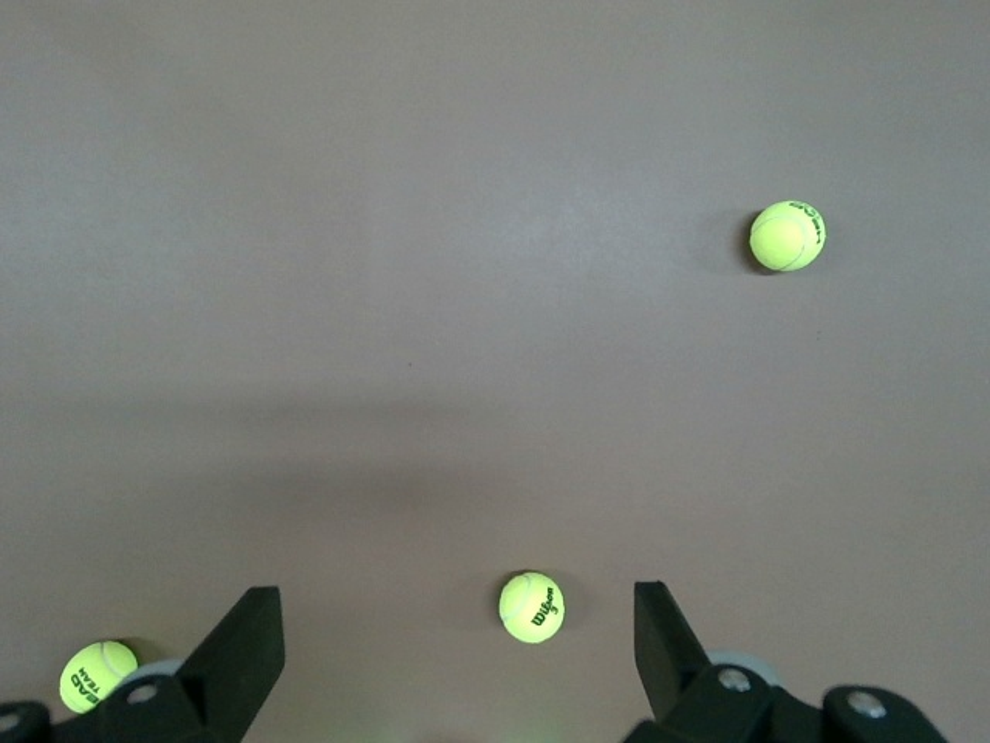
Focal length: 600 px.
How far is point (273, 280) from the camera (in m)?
0.61
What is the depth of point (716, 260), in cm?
61.9
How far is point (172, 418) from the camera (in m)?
0.63
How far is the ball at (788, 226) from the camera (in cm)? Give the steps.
Actual span ≈ 6.4 cm
Edges: (788, 202), (788, 270)
Apparent span = 270 - 202 = 68 px
Distance = focal length · actual span / apparent span = 600 · 6.4 / 68 = 56.5 cm
